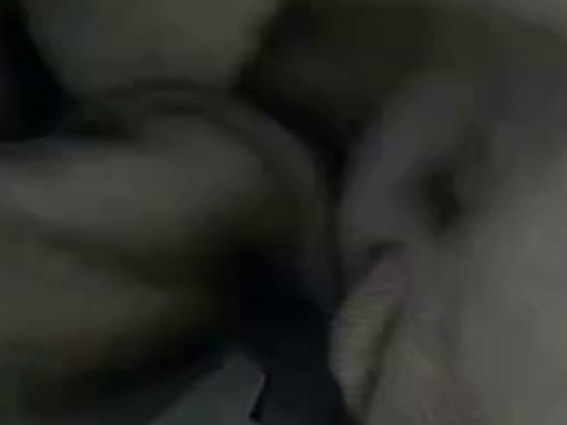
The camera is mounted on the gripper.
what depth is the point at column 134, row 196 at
Approximately 7.9 centimetres.

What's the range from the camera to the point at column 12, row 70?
Approximately 8.0 centimetres.

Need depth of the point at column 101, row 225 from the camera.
Approximately 8.0 centimetres.

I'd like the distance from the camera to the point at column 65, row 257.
Approximately 8.2 centimetres.

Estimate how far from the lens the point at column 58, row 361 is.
Approximately 8.4 centimetres.

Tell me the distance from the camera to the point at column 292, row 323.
Approximately 8.3 centimetres.

